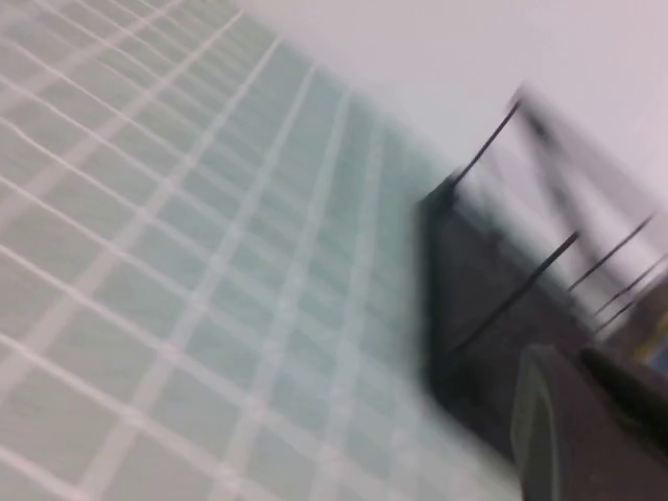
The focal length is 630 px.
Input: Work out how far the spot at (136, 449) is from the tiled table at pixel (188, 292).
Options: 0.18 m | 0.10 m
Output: 0.10 m
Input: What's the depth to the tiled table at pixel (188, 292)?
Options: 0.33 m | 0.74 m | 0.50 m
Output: 0.33 m
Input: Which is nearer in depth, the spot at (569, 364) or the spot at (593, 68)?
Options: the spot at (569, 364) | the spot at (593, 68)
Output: the spot at (569, 364)
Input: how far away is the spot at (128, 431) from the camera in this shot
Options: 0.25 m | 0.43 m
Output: 0.25 m
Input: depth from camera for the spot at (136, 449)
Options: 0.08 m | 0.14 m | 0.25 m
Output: 0.25 m
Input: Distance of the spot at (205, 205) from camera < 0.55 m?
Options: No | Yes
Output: Yes
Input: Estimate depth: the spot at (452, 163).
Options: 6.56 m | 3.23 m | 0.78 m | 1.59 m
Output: 0.78 m
